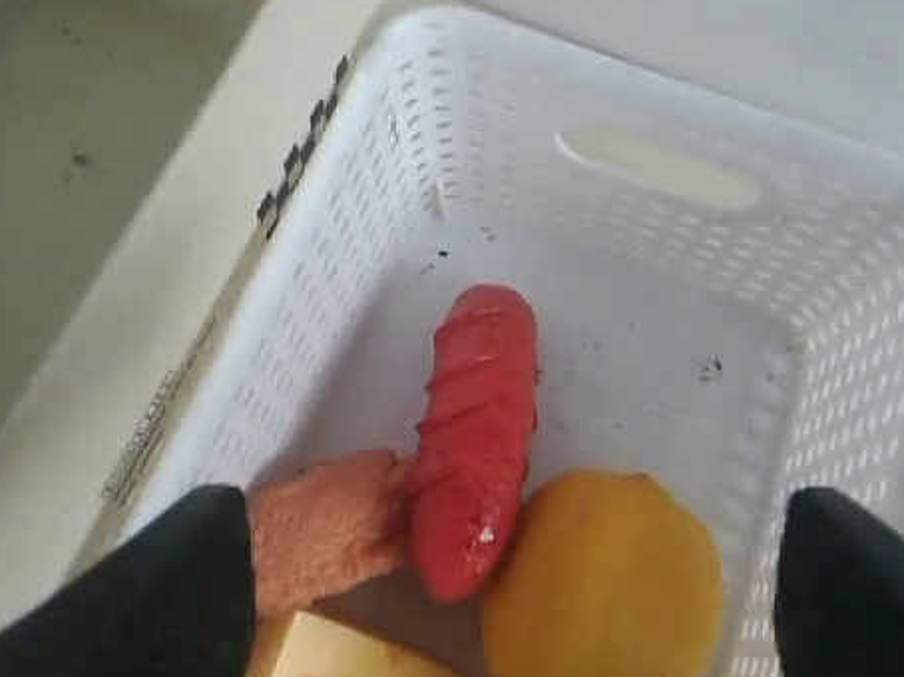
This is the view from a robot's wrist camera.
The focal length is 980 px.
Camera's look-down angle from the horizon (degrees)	75 degrees
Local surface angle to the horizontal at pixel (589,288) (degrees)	2 degrees
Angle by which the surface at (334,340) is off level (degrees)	86 degrees
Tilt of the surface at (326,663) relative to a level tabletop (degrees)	32 degrees
